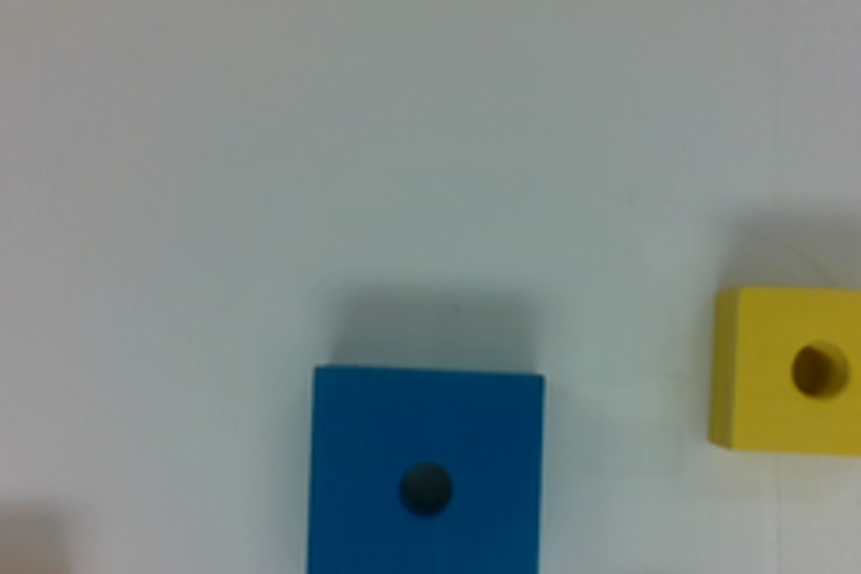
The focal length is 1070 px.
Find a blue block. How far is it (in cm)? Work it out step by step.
Pixel: (393, 540)
Opposite edges: (314, 484), (541, 491)
Span in pixels = √((541 − 314)² + (491 − 484)²) = 227 px
Real span ≈ 6.8 cm
Distance = focal length × real span ÷ span in pixels = 1070 × 6.8 ÷ 227 = 32.1 cm
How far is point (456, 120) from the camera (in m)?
0.347
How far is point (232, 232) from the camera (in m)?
0.347
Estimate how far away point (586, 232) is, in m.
0.347
